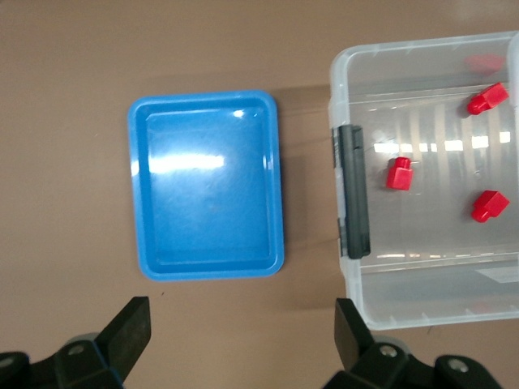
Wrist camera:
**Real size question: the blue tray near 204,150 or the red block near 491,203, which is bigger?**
blue tray

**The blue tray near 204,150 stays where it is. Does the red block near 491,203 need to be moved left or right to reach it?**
left

